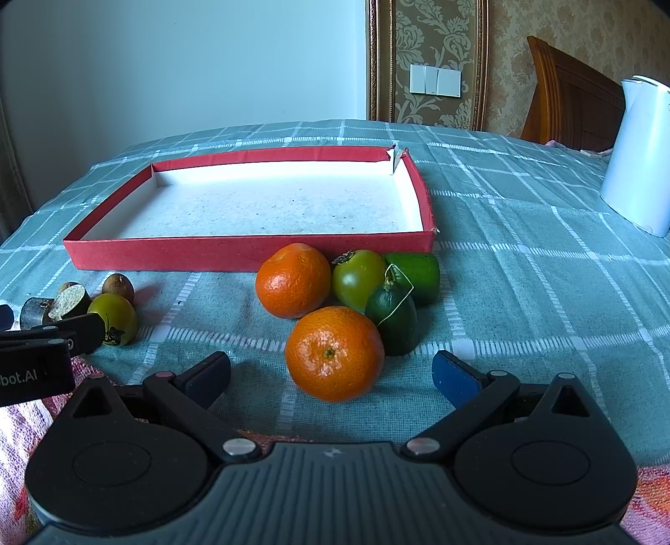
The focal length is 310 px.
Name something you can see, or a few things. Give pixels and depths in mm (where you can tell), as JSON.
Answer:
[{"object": "white kettle", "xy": [637, 155]}, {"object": "green tomato", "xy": [358, 279], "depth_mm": 174}]

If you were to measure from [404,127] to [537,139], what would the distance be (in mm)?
689

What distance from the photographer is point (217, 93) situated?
29.40 inches

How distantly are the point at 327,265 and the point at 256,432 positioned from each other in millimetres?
98

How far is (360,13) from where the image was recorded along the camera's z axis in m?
0.640

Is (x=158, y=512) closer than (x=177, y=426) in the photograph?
Yes

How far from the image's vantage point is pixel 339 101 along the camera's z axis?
2.725 feet

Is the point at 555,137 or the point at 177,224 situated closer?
the point at 177,224

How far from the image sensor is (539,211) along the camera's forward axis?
0.302 meters

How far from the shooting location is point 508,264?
0.223 metres

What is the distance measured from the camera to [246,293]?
0.673 feet

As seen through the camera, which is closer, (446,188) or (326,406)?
(326,406)

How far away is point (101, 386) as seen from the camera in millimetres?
68

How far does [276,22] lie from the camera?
25.52 inches

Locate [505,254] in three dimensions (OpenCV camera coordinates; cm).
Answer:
(14.5, -2.1, 23.4)

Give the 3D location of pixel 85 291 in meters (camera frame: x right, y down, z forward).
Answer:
(-0.162, 0.008, 0.160)

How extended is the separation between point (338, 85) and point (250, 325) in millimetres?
864

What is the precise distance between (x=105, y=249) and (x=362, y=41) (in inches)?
33.28
